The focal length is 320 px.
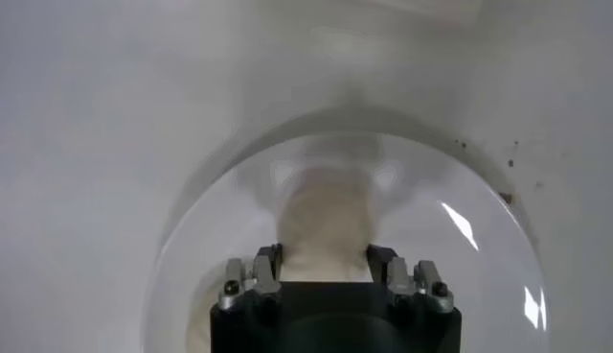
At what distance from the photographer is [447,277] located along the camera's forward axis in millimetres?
261

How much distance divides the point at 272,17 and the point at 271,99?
0.064 m

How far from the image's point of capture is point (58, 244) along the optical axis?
0.256 metres

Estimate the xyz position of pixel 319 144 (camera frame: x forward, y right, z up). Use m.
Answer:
(0.233, 0.007, 0.026)

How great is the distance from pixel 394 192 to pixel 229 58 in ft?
0.554

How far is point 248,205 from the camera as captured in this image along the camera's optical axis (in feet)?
0.793

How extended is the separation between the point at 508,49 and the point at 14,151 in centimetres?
40.7

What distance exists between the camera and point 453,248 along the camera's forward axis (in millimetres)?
258

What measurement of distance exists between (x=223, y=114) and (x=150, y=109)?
5.8 cm

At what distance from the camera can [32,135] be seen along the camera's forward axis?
0.824 ft

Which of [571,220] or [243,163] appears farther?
[571,220]

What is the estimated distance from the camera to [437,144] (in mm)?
262

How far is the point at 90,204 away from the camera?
0.838 feet

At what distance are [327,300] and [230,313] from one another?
0.046 m

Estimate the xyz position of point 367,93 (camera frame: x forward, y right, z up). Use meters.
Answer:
(0.258, 0.046, 0.070)

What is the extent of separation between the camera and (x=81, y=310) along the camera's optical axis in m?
0.259

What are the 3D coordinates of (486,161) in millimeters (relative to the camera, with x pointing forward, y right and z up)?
(264, 147, 16)

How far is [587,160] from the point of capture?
266 mm

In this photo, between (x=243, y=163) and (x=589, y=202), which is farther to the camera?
(x=589, y=202)

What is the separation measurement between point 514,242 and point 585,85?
0.474 feet
